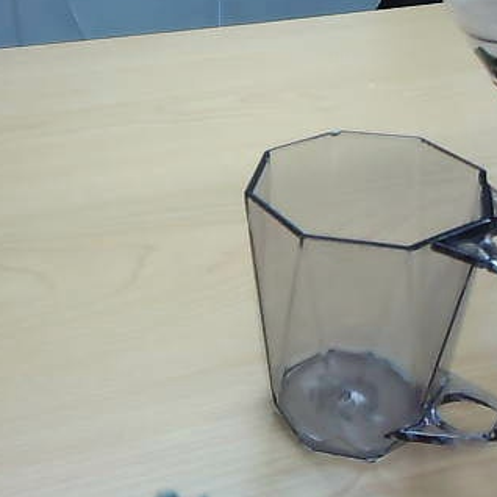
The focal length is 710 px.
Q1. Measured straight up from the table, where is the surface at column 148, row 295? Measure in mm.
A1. 0 mm.

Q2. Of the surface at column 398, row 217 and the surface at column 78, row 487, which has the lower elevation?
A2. The surface at column 78, row 487.

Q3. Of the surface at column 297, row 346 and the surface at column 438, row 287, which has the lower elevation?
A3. The surface at column 297, row 346.

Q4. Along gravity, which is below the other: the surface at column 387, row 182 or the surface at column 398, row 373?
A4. The surface at column 398, row 373.

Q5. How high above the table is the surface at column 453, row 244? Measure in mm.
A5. 100 mm.

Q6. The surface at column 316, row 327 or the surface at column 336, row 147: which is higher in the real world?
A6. The surface at column 336, row 147.

